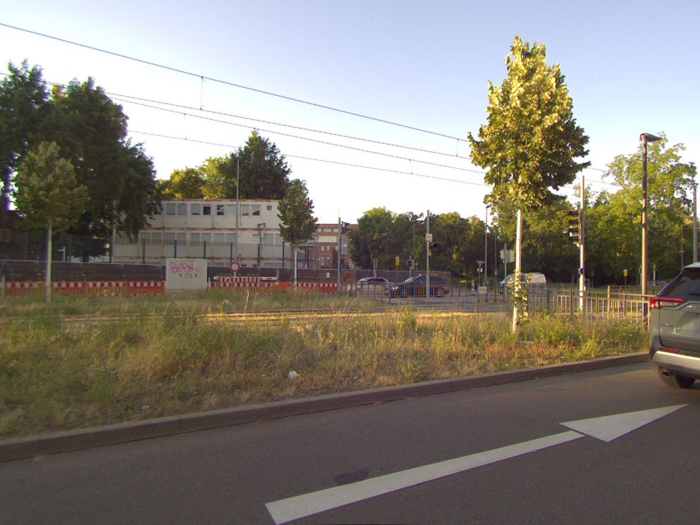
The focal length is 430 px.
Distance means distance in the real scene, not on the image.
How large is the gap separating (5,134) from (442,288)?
102 feet

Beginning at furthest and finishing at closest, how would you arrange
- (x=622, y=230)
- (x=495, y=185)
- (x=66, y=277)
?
1. (x=622, y=230)
2. (x=66, y=277)
3. (x=495, y=185)

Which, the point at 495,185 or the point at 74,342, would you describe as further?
the point at 495,185

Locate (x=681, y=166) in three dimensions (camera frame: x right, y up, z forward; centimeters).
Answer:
(4695, 1311, 5915)

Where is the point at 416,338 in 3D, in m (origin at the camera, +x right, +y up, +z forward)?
(1.20, -1.33, 7.75)

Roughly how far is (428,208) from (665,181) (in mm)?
32943

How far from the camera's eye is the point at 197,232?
1712 inches

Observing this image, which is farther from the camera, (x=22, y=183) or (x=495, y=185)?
(x=22, y=183)

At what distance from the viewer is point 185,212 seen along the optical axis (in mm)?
43580

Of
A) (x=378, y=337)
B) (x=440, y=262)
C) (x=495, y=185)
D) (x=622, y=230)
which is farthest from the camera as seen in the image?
(x=622, y=230)

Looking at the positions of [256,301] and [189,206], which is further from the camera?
[189,206]

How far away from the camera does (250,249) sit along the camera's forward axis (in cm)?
4345

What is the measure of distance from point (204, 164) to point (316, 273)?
39.7 metres

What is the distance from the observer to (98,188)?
113 ft

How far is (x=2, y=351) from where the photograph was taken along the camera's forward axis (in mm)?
6531

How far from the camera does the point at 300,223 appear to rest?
20771mm

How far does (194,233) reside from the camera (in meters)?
43.6

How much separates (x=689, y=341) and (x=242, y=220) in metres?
41.7

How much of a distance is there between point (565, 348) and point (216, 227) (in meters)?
40.4

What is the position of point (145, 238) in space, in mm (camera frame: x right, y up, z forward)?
(-20236, 2261, 43707)

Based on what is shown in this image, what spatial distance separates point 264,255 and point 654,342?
4032 cm

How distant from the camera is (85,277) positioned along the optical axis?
101ft

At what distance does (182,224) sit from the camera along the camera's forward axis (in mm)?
43548
